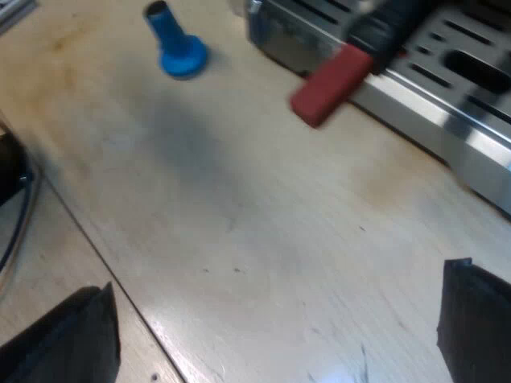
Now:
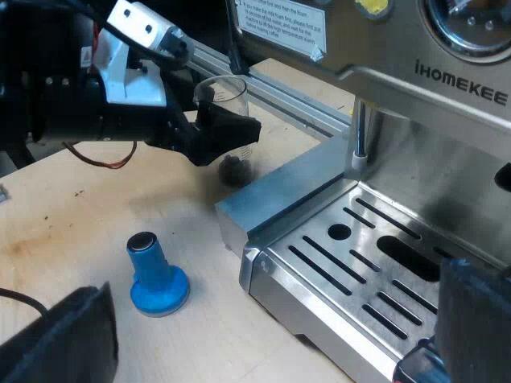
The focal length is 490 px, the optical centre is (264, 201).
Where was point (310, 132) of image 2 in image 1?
out of view
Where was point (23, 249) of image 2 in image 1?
[64, 45]
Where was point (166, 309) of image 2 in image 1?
[190, 72]
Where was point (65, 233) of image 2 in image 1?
[94, 26]
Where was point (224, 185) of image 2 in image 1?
out of view
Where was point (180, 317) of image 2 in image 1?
[204, 78]
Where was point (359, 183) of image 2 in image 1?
out of view
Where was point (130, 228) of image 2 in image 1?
hidden
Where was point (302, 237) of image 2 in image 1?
out of view
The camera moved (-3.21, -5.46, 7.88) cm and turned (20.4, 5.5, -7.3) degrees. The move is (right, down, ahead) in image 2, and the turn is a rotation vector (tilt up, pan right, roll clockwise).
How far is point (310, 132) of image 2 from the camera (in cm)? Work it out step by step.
Same point in image 1: out of view, so can't triangulate
Depth: about 60.3 cm
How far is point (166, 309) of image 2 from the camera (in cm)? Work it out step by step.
Same point in image 1: (190, 72)
Lens distortion: small
Without the rotation = (190, 72) rotated by (-20.4, -5.5, 7.3) degrees = (150, 237)
Parallax in y = 237 - 309 = -72 px
Pixels from centre = 237 - 201 = 36 px
Depth = (focal length * move down - pixels from centre * move ahead) / parallax = (490 * (-5.46) - 36 * 7.88) / (-72) = (-2675.4 - 283.68) / (-72) = -2959.08 / (-72) = 41.1 cm
